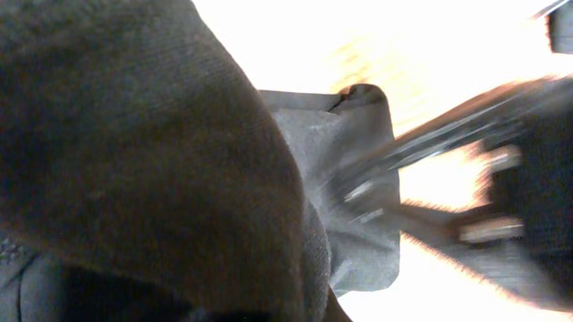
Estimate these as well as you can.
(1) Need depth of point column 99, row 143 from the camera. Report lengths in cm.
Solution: 7.1 cm.
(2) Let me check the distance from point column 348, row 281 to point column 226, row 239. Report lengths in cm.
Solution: 18.3 cm.
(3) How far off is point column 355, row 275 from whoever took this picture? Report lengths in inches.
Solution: 8.7 in.
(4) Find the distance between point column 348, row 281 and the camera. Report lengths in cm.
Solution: 22.1 cm.
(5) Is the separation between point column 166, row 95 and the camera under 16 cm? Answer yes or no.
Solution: Yes.
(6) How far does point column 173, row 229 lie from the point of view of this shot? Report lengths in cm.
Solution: 6.6 cm.
